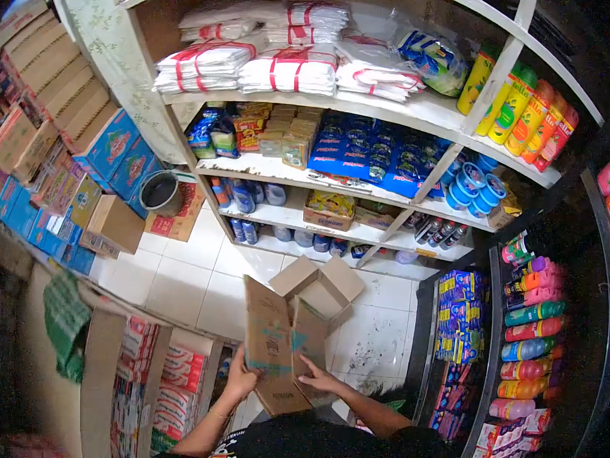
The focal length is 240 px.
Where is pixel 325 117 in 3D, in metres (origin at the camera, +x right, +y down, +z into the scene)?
(0.080, -0.408, 0.795)

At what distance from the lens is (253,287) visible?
1.833 feet

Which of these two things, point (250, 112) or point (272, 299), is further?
point (250, 112)

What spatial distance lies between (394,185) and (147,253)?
5.893 feet

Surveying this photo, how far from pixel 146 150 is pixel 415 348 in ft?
7.337

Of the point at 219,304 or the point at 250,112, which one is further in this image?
the point at 219,304

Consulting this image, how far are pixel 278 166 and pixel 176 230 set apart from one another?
3.678ft

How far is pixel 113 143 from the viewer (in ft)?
3.380

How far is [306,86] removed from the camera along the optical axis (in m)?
0.439

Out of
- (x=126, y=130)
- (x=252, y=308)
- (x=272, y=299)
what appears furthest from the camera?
(x=126, y=130)

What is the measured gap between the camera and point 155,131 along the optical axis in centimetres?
121.8

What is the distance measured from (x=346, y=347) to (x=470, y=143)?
1164 mm

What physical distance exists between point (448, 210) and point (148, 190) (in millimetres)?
1798

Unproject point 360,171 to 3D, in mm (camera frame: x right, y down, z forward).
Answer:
(181, -187, 736)

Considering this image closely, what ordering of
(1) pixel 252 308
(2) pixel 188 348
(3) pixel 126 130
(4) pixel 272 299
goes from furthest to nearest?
(3) pixel 126 130, (2) pixel 188 348, (4) pixel 272 299, (1) pixel 252 308

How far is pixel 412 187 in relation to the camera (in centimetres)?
72.3

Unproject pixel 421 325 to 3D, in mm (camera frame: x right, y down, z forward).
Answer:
(678, 547, 1154)

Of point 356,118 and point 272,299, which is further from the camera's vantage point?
point 356,118

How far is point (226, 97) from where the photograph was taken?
0.491m

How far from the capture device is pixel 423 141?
0.756 metres

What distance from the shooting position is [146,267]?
160.9cm

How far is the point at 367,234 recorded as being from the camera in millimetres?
1041

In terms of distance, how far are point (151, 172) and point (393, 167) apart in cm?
160.0
